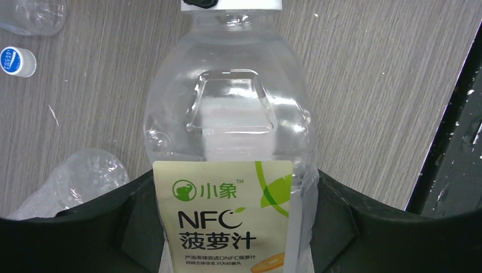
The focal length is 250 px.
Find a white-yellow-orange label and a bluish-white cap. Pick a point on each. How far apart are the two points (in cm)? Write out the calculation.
White-yellow-orange label: at (223, 199), depth ~ 9.2 cm
Bluish-white cap: at (17, 58), depth ~ 25.5 cm
Difference in the image plane ~ 25.1 cm
Depth difference = 25.5 - 9.2 = 16.3 cm
Distance = sqrt(difference in the image plane**2 + depth difference**2) = sqrt(25.1**2 + 16.3**2) = 29.9 cm
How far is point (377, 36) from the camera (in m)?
0.211
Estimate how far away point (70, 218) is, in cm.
5.9
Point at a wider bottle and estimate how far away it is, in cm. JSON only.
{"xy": [228, 116], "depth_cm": 8.5}
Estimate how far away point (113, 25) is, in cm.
24.9
